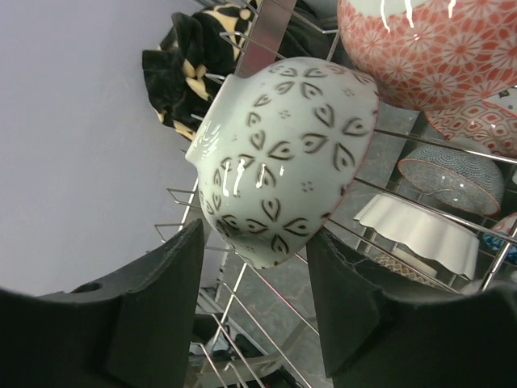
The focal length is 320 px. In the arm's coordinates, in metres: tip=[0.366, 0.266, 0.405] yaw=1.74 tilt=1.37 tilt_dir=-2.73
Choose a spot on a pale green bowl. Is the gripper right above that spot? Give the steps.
Pale green bowl: at (283, 162)
Going straight down, the gripper lands at: (254, 230)
Gap right in the picture ≈ 0.039 m
Gap up in the picture ≈ 0.016 m
Picture right, in the arm's axes = (cos(yaw), sin(yaw)) = (cos(1.74), sin(1.74)) = (-0.168, 0.986)
Picture up, in the arm's axes = (-sin(yaw), cos(yaw)) = (-0.986, -0.168)
Move = gap right × picture right + gap up × picture up = 0.039 × (-0.168, 0.986) + 0.016 × (-0.986, -0.168) = (-0.022, 0.036) m
Target = tip + move = (0.366, 0.266) + (-0.022, 0.036) = (0.344, 0.302) m
Length of the move = √((-0.022)² + 0.036²) = 0.042 m
Lined up (within 0.02 m)? 0.042 ≥ 0.02, so no
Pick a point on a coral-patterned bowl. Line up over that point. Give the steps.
Coral-patterned bowl: at (428, 48)
Going straight down, the gripper lands at: (254, 230)
Gap right in the picture ≈ 0.083 m
Gap up in the picture ≈ 0.064 m
Picture right, in the arm's axes = (cos(yaw), sin(yaw)) = (cos(1.74), sin(1.74)) = (-0.168, 0.986)
Picture up, in the arm's axes = (-sin(yaw), cos(yaw)) = (-0.986, -0.168)
Move = gap right × picture right + gap up × picture up = 0.083 × (-0.168, 0.986) + 0.064 × (-0.986, -0.168) = (-0.077, 0.071) m
Target = tip + move = (0.366, 0.266) + (-0.077, 0.071) = (0.289, 0.337) m
Length of the move = √((-0.077)² + 0.071²) = 0.105 m
Lined up before moving (within 0.02 m)? 0.105 ≥ 0.02, so no
